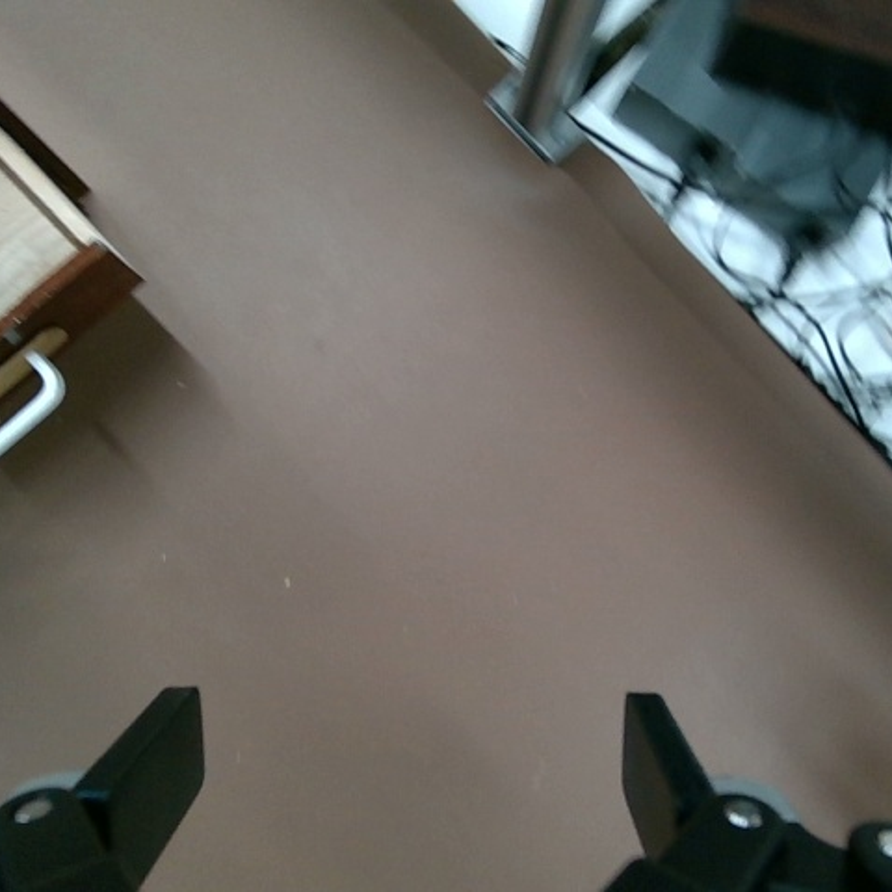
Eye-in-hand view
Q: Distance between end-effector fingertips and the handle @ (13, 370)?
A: Distance is 16.3 in.
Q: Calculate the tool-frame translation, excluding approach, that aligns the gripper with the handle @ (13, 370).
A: Shift 10.8 in left and 3.0 in up.
